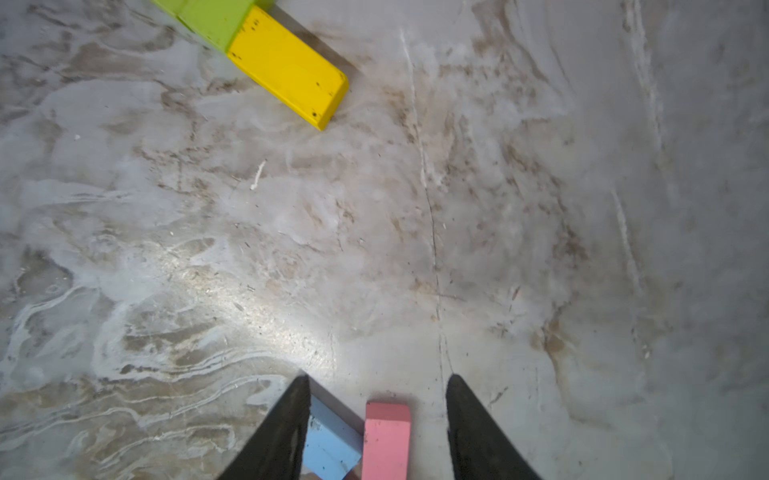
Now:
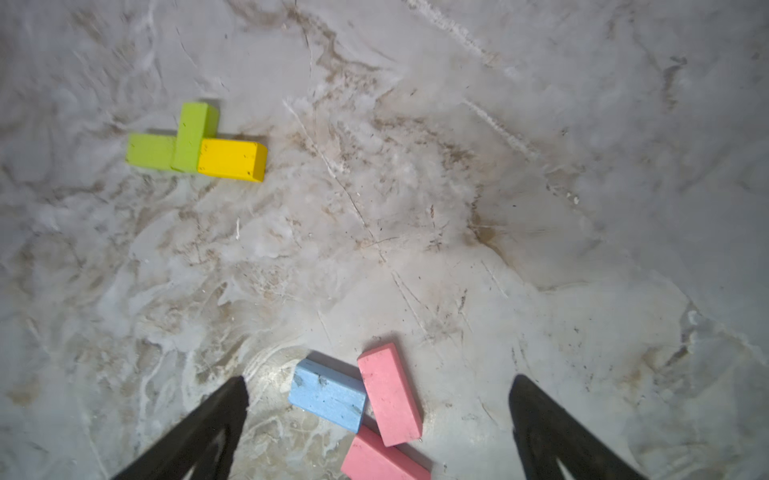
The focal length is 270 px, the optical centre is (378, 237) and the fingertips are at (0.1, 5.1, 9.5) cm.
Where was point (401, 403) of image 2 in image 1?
[398, 477]
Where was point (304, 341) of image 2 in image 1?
[301, 361]
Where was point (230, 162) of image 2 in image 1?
[290, 77]
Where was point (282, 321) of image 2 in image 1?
[280, 326]
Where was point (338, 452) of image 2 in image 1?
out of view
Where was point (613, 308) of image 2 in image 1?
[619, 459]
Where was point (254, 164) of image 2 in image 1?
[327, 106]
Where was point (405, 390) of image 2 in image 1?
[406, 466]
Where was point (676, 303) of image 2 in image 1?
[664, 476]
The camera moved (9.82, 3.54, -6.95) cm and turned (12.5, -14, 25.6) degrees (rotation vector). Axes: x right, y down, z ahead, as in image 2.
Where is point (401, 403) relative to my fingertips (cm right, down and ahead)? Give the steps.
Same point in image 1: (398, 477)
Lens distortion: small
Without the rotation = (398, 477) rotated by (-12.5, 14, -25.6) degrees = (646, 584)
Shift in x = 646 - 401 = 245 px
Pixels from centre = 646 - 378 = 268 px
Depth = (focal length · move right - pixels from centre · move ahead) / shift = (270 · 9.82 - 268 · (-6.95)) / 245 = (2651.4 - (-1862.6)) / 245 = 4514 / 245 = 18.4 cm
Right of the camera ≈ 1.6 cm
Down from the camera ≈ 10.5 cm
From the fingertips = (right, down, depth) - fingertips = (1.6, 10.5, 18.4) - (0.1, 5.1, 9.5) = (1.5, 5.4, 8.9) cm
Is that point where the fingertips would close? no
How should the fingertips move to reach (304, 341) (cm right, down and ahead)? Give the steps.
Same point in image 1: (301, 361)
Lens distortion: small
Without the rotation = (301, 361) rotated by (-12.5, 14, -25.6) degrees = (443, 447)
Shift in x = 443 - 304 = 139 px
Pixels from centre = 443 - 378 = 65 px
Depth = (focal length · move right - pixels from centre · move ahead) / shift = (270 · 9.82 - 65 · (-6.95)) / 139 = (2651.4 - (-451.75)) / 139 = 3103.15 / 139 = 22.3 cm
Right of the camera ≈ -6.1 cm
Down from the camera ≈ 8.0 cm
From the fingertips = (right, down, depth) - fingertips = (-6.1, 8.0, 22.3) - (0.1, 5.1, 9.5) = (-6.2, 2.9, 12.8) cm
Is that point where the fingertips would close? no
